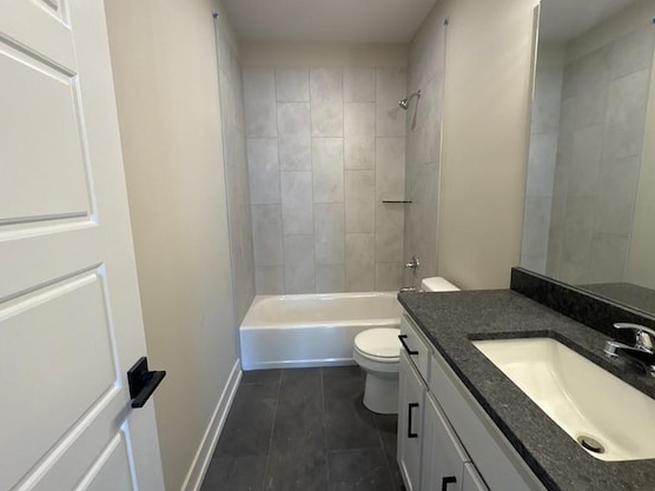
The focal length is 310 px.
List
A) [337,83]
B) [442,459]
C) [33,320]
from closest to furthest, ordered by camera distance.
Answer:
[33,320]
[442,459]
[337,83]

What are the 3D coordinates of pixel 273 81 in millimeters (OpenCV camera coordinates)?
(-467, -1435, 2647)

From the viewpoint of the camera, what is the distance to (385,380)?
1.90 meters

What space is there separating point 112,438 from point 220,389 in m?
1.32

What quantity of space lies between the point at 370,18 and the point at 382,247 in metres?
1.89

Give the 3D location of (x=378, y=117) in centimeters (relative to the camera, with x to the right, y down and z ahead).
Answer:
(47, -117, 275)

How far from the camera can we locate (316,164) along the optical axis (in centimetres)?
280

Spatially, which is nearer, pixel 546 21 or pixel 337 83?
pixel 546 21

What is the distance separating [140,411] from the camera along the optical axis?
792 mm

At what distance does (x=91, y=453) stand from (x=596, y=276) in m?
1.46

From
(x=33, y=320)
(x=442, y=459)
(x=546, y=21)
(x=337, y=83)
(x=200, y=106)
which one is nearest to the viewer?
(x=33, y=320)

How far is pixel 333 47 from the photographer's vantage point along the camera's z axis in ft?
8.62

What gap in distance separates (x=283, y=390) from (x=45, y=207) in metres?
2.00

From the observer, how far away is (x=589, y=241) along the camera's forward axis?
1047 mm

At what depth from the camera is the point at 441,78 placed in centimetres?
199

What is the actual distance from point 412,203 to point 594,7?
1.74 meters

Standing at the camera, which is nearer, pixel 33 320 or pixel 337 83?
pixel 33 320

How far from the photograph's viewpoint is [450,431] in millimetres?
878

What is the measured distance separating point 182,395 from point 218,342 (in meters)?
0.53

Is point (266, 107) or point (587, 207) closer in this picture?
point (587, 207)

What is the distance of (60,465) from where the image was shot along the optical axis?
54 centimetres

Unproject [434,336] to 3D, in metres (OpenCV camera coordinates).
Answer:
(0.34, 0.29, 0.96)

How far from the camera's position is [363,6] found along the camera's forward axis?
2080mm
